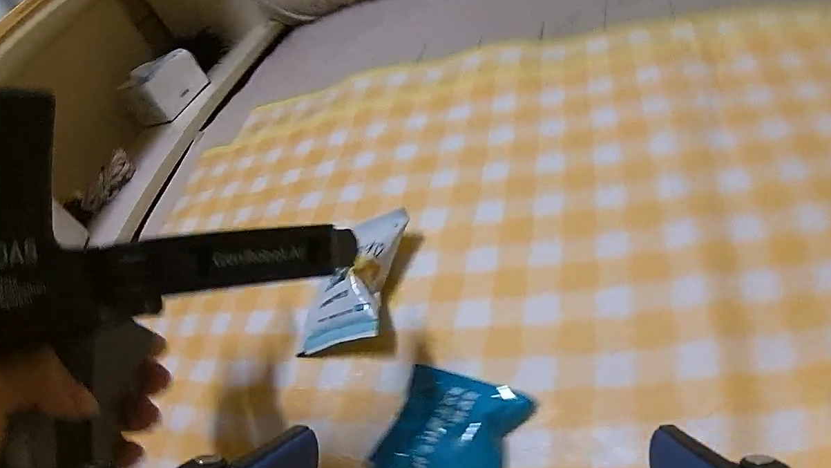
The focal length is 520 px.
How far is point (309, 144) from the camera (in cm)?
45.6
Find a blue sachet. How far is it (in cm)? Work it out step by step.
Location: (450, 438)
Endpoints: (397, 416), (504, 461)
Size in pixels = sqrt((504 - 397)^2 + (461 - 416)^2) = 116 px
Actual size ≈ 5.6 cm
Distance = focal length * actual size / size in pixels = 520 * 5.6 / 116 = 25.1 cm
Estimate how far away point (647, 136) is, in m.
0.322
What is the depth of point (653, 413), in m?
0.220
